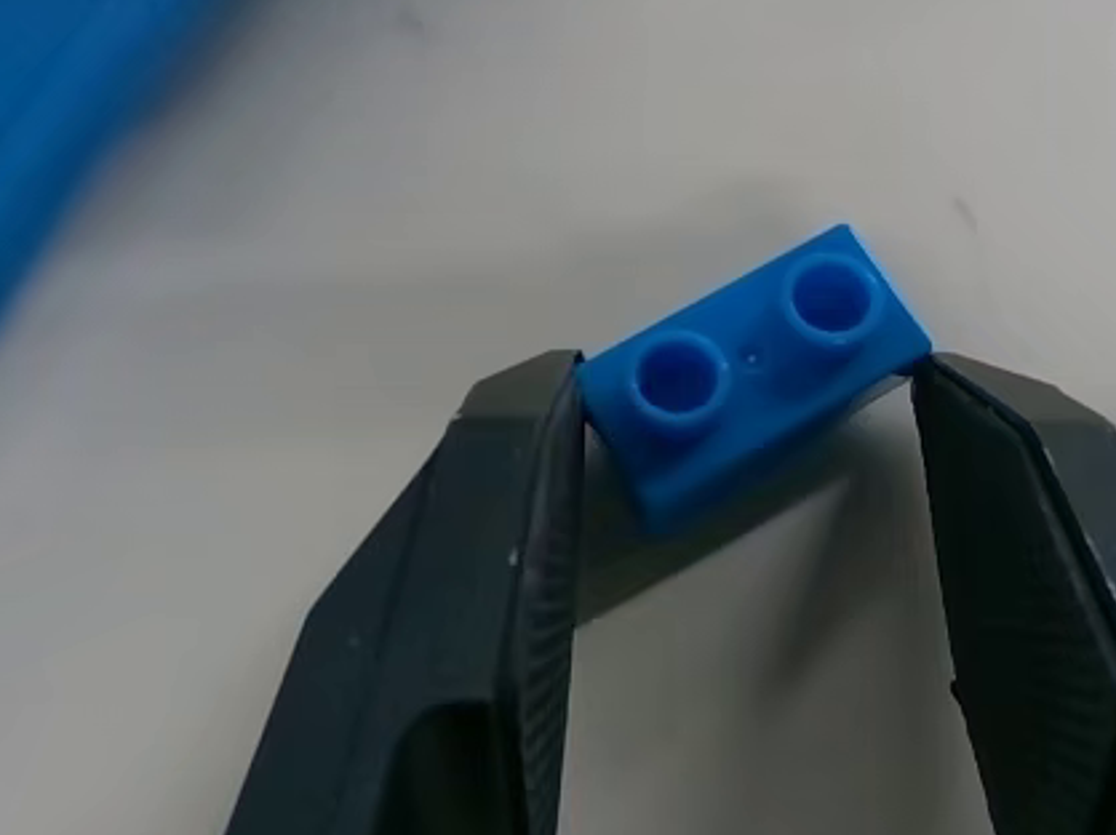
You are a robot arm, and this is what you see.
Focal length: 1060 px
Input: Figure out the length of the small blue two-stud block. Reply in plain English.
Output: 3.0 cm, roughly.
Input: In this picture, how far from the camera is the small blue two-stud block? Reply in plain English.
Output: About 9.5 cm.
Input: Please check if the small blue two-stud block's width goes beyond 3.9 cm.
Output: no
